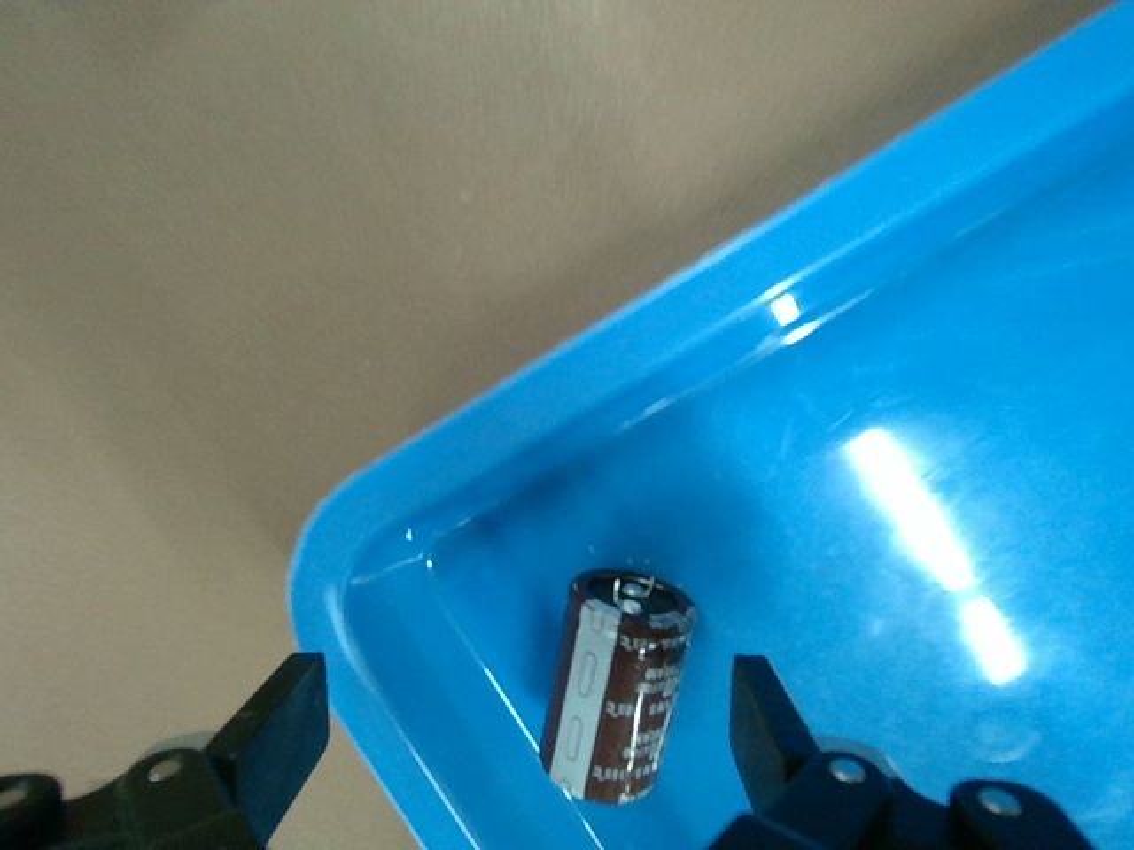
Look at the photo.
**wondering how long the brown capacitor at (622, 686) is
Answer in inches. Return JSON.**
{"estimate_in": 2.0}

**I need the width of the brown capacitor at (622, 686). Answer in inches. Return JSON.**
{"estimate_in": 1.1}

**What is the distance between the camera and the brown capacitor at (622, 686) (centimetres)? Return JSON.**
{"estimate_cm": 14.7}

